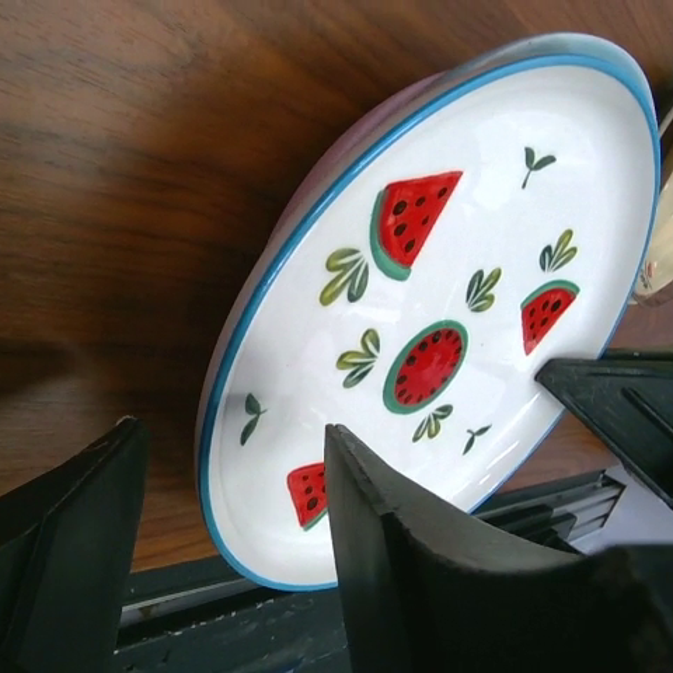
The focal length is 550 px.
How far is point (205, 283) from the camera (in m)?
0.179
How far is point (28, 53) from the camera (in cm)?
12.3
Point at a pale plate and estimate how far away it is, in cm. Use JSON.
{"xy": [567, 223], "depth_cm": 20.5}
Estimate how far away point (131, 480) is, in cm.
12.6
